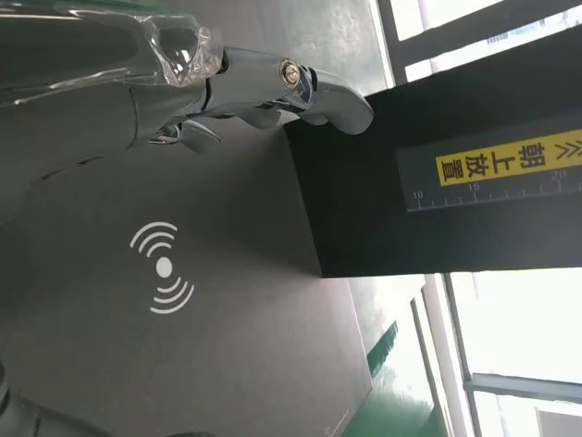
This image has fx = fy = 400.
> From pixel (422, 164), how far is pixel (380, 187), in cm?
3.9 centimeters
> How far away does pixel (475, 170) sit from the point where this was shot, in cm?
Roughly 29.3 centimeters from the viewpoint.
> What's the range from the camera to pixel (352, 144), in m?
That's 0.340 meters.
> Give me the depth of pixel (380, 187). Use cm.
Depth: 33.6 centimeters.
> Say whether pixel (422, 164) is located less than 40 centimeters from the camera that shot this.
yep
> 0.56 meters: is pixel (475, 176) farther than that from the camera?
nope
